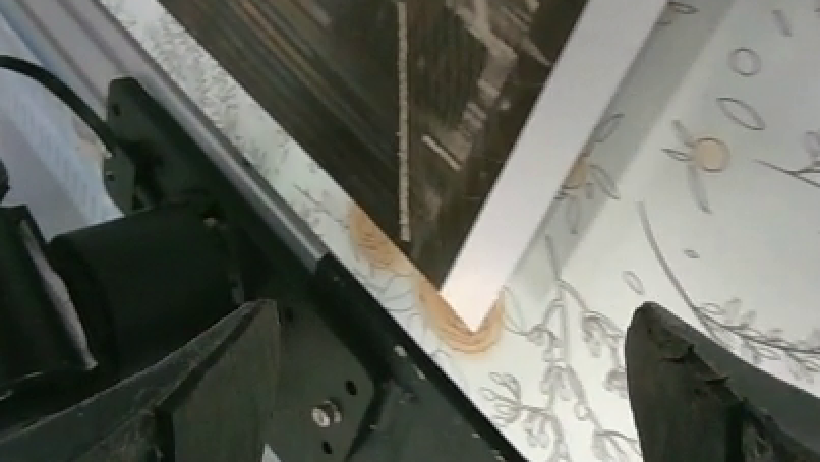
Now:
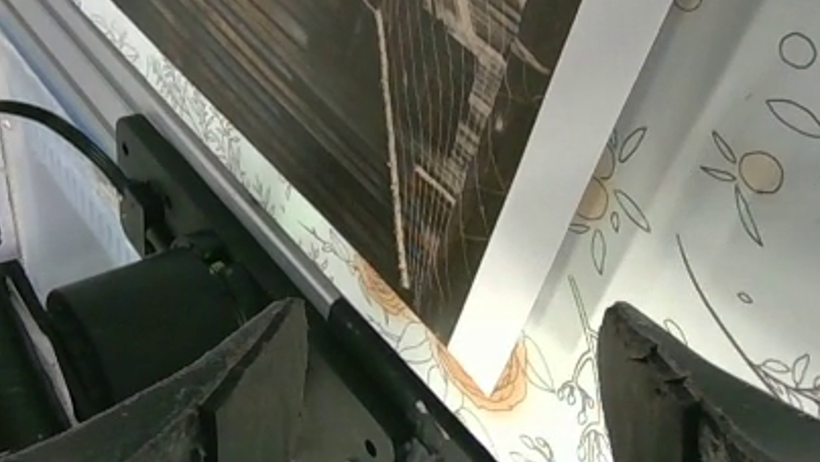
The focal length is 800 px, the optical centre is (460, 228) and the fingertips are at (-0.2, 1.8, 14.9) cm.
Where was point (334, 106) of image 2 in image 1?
[350, 81]
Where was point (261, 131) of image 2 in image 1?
[275, 98]
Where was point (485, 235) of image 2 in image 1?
[482, 197]
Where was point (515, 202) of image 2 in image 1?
[512, 170]
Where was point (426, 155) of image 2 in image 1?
[435, 127]
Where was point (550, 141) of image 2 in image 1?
[545, 121]
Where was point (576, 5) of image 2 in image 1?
[578, 14]
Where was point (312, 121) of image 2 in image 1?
[327, 92]
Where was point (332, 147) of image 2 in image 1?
[345, 116]
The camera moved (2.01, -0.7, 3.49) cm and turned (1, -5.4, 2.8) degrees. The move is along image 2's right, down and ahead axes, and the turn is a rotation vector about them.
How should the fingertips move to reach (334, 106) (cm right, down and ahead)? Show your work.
In image 1: (350, 81)
Lens distortion: small
Without the rotation = (350, 81) rotated by (-1, 5.4, -2.8) degrees = (420, 100)
Disparity in x = 420 − 334 = 86 px
Pixels from centre = 420 − 460 = -40 px
Depth = (focal length × move right − pixels from centre × move ahead) / disparity = (800 × 2.01 − (-40) × 3.49) / 86 = (1608 − (-139.6)) / 86 = 1747.6 / 86 = 20.3 cm
Right of the camera = (x − centre x) × depth / focal length = (334 − 460) × 20.3 / 800 = -3.2 cm
Down from the camera = (y − centre y) × depth / focal length = (106 − 228) × 20.3 / 800 = -3.1 cm
From the fingertips = (right, down, depth) − fingertips = (-3.2, -3.1, 20.3) − (-0.2, 1.8, 14.9) = (-3.0, -4.9, 5.4) cm
Between the fingers? no
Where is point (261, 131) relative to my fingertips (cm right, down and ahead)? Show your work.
In image 1: (275, 98)
Lens distortion: small
Without the rotation = (275, 98) rotated by (-1, 5.4, -2.8) degrees = (348, 122)
Disparity in x = 348 − 261 = 87 px
Pixels from centre = 348 − 460 = -112 px
Depth = (focal length × move right − pixels from centre × move ahead) / disparity = (800 × 2.01 − (-112) × 3.49) / 87 = (1608 − (-390.88)) / 87 = 1998.88 / 87 = 23.0 cm
Right of the camera = (x − centre x) × depth / focal length = (261 − 460) × 23.0 / 800 = -5.7 cm
Down from the camera = (y − centre y) × depth / focal length = (131 − 228) × 23.0 / 800 = -2.8 cm
From the fingertips = (right, down, depth) − fingertips = (-5.7, -2.8, 23.0) − (-0.2, 1.8, 14.9) = (-5.5, -4.6, 8.1) cm
Between the fingers? no
